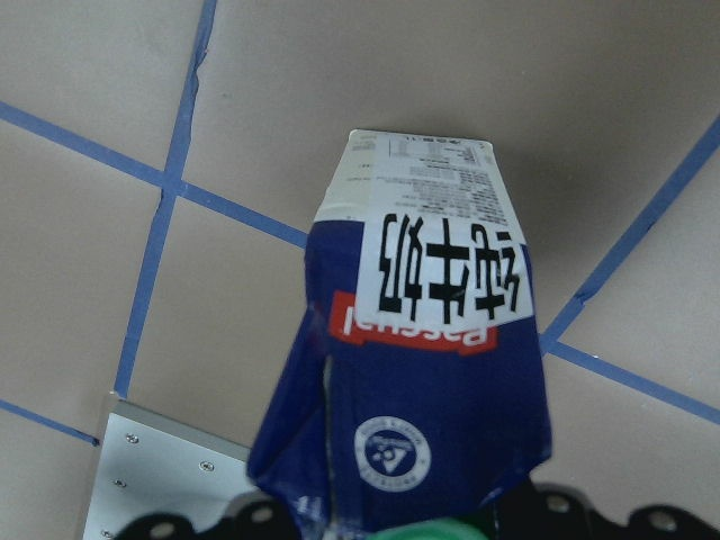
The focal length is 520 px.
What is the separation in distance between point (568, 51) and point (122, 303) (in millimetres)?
298

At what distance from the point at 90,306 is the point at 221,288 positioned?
9.6cm

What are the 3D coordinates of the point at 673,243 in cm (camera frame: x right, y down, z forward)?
(16.2, -1.2, 27.3)

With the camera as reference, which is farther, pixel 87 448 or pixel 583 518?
pixel 87 448

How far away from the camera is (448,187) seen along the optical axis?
19.5 cm

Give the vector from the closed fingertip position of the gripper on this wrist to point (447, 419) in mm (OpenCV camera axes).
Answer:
(8, -25, -39)

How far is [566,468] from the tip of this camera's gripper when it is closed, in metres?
0.26

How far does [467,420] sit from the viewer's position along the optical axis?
12.1 cm

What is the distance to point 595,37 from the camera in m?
0.23

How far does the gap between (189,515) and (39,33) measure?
367 millimetres

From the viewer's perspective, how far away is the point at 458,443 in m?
0.12

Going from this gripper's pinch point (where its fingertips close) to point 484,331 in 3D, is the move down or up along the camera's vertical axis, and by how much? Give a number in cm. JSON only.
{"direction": "up", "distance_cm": 4.3}

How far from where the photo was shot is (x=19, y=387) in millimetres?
394

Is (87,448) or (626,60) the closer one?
(626,60)

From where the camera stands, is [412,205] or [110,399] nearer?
[412,205]

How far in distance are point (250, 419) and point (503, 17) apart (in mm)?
306

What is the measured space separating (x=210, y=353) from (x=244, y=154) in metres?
0.15

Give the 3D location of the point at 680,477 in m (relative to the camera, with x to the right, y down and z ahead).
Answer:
(0.218, 0.147, 0.359)

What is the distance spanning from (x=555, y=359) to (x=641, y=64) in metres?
0.17

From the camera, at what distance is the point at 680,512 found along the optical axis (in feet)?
0.35

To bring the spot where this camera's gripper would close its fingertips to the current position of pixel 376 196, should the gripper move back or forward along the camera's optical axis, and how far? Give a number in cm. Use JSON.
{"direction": "forward", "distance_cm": 2.4}

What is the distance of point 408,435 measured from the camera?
4.57 inches

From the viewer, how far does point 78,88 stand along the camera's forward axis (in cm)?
27.0

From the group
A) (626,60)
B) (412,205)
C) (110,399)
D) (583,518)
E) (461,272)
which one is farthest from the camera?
(110,399)

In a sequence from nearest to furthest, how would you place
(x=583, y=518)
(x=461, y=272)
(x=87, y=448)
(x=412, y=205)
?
(x=583, y=518), (x=461, y=272), (x=412, y=205), (x=87, y=448)

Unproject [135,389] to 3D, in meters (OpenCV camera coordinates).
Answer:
(-0.169, 0.090, 0.379)

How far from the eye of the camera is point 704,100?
23.6cm
